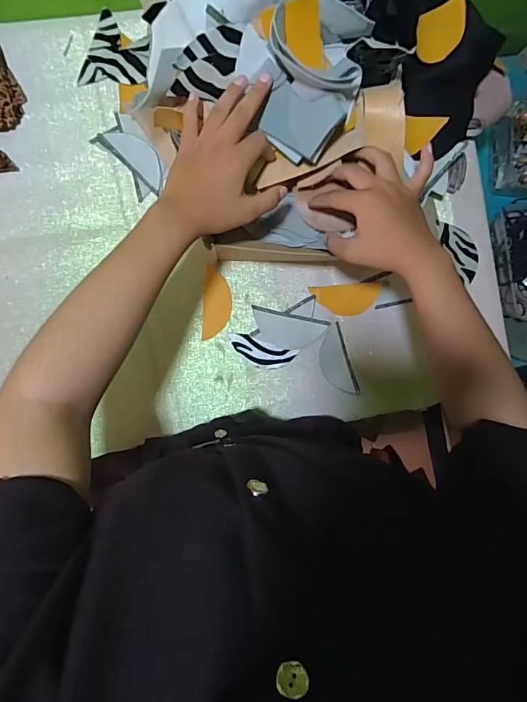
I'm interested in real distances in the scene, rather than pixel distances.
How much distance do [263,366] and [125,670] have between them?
1.370 ft

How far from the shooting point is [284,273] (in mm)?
583

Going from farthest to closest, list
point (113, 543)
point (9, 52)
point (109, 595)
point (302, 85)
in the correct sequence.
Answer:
point (9, 52)
point (302, 85)
point (113, 543)
point (109, 595)

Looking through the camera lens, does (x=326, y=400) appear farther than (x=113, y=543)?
Yes

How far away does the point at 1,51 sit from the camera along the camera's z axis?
0.529 meters

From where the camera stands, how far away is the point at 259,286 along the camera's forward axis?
1.899 ft

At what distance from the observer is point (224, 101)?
379 millimetres

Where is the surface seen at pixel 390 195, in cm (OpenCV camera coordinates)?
(12.2, -15.0, 39.3)

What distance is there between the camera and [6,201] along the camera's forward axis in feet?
1.767

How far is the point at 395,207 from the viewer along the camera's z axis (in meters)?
0.388

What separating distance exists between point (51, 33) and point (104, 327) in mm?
476

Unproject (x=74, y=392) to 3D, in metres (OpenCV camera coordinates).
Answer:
(-0.141, 0.031, 0.306)

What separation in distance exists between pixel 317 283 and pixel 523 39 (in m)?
0.588

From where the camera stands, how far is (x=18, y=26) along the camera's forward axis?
530 millimetres

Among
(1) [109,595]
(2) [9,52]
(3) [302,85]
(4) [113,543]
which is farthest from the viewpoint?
(2) [9,52]

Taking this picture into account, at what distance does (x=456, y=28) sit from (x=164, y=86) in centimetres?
33.8

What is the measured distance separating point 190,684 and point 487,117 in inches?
26.82

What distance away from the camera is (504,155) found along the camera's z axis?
27.69 inches

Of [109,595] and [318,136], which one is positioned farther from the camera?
[318,136]

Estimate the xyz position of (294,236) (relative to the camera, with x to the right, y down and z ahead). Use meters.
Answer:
(0.037, -0.138, 0.491)

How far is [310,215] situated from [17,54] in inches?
17.48

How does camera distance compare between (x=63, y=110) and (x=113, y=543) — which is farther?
(x=63, y=110)

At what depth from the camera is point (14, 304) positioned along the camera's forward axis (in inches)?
21.24
